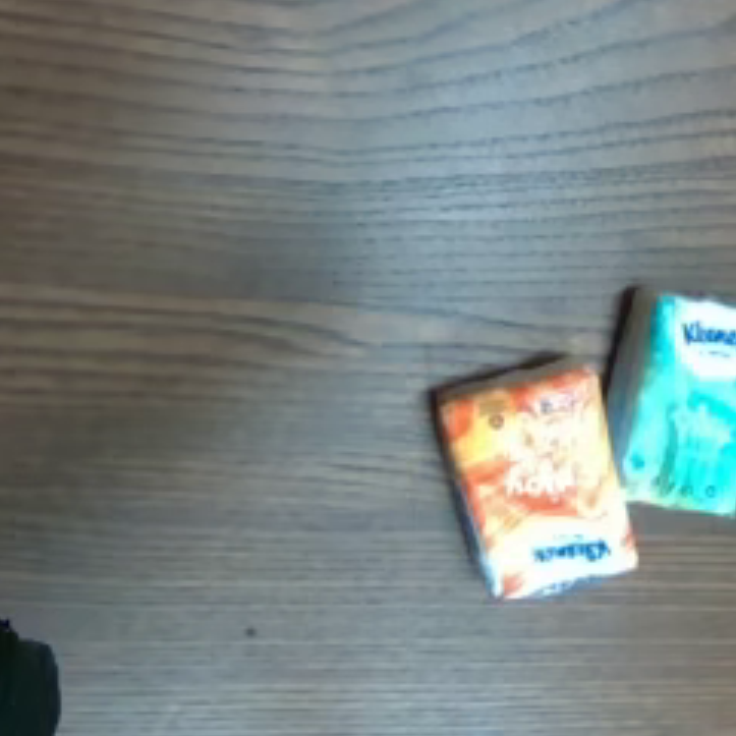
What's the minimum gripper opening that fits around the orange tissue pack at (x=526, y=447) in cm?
5.1 cm

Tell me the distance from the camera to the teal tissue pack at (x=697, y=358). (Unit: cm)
33.8 cm

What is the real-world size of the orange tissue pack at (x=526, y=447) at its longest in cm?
7.6 cm

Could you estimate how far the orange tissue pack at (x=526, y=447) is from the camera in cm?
32.7 cm

